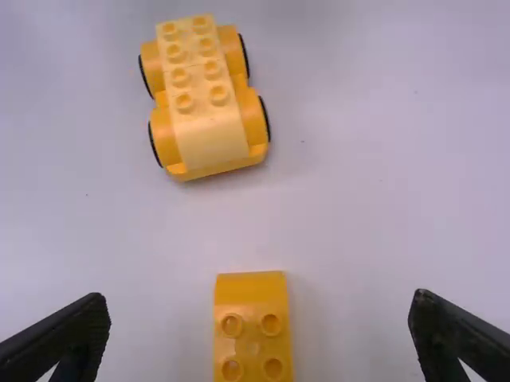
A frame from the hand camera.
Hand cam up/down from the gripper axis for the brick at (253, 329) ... down
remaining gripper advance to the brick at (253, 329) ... 1.6 centimetres
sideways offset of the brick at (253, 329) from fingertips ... 0.2 centimetres left
